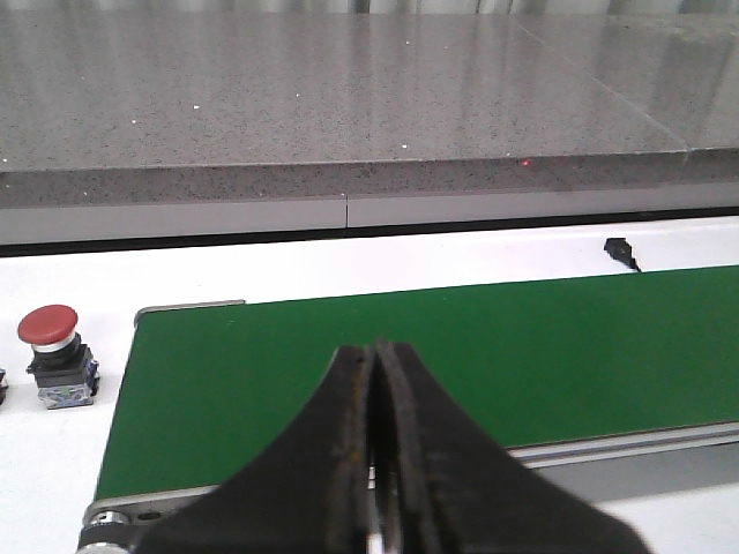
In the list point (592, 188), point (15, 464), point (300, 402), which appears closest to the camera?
point (300, 402)

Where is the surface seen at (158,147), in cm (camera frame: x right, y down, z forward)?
(-21.8, -10.7, 58.6)

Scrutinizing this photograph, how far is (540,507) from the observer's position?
6.3cm

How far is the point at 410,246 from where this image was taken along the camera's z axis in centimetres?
62.2

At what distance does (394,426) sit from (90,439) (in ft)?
1.301

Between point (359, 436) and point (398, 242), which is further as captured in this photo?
point (398, 242)

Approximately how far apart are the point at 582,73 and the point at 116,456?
780 millimetres

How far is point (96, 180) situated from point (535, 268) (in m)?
0.449

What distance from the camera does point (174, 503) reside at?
305 millimetres

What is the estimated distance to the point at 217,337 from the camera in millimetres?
401

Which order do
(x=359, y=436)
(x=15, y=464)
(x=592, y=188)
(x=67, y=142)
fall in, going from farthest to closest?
(x=592, y=188)
(x=67, y=142)
(x=15, y=464)
(x=359, y=436)

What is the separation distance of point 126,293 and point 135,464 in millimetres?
258

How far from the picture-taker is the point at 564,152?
605 millimetres

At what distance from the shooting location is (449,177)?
0.602m

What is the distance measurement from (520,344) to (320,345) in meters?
0.142

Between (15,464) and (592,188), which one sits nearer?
(15,464)

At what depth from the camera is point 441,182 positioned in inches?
23.79

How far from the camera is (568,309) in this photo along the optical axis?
436 millimetres

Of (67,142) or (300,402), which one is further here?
(67,142)

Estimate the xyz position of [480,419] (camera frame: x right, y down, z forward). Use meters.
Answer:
(0.068, 0.104, 0.352)

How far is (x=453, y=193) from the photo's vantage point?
24.52 inches

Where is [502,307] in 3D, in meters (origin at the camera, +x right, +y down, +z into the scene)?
(0.102, 0.043, 0.437)

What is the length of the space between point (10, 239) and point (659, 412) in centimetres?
60.7
